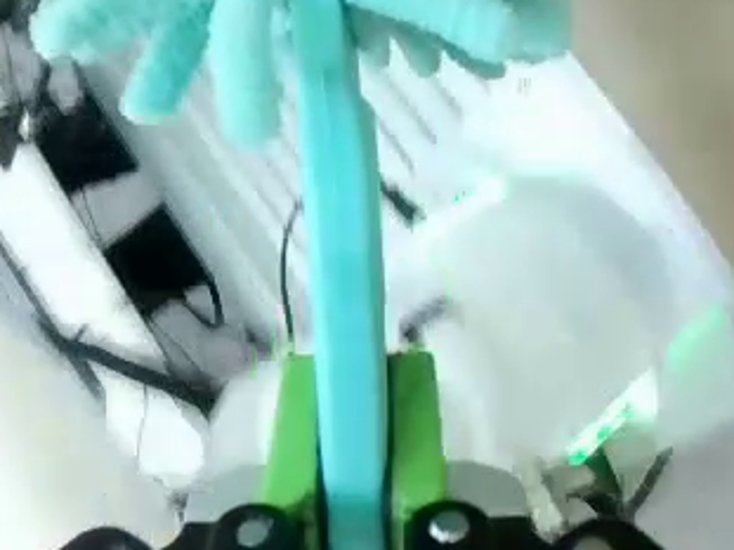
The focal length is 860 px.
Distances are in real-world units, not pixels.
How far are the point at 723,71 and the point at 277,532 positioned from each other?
22.5 cm

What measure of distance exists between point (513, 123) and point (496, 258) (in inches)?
4.11

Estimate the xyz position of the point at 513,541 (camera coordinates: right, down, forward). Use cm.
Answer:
(1.9, 3.4, 10.5)

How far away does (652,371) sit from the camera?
18.06 inches

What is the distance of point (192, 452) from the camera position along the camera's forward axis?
2.393 ft

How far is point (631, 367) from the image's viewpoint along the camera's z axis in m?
0.44

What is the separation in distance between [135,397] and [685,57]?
61.3 cm

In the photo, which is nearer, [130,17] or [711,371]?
[130,17]

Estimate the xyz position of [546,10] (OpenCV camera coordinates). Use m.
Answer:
(0.026, -0.037, 0.115)

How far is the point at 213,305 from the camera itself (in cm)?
78.2

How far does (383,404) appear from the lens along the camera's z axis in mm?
118

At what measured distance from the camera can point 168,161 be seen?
0.74 metres

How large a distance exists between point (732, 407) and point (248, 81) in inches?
16.48

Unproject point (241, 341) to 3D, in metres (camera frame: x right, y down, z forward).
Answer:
(-0.114, 0.061, 0.771)

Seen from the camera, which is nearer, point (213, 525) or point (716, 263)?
point (213, 525)

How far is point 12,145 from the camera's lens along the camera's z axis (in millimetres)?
735

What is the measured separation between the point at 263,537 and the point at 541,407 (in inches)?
11.72

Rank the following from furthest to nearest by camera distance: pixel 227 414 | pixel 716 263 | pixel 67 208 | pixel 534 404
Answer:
1. pixel 67 208
2. pixel 716 263
3. pixel 534 404
4. pixel 227 414

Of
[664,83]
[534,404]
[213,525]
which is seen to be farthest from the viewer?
[534,404]

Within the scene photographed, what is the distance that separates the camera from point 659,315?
1.454ft

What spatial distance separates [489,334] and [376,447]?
261 millimetres

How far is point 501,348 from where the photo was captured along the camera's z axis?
0.37 metres

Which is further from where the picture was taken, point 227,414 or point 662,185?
point 662,185
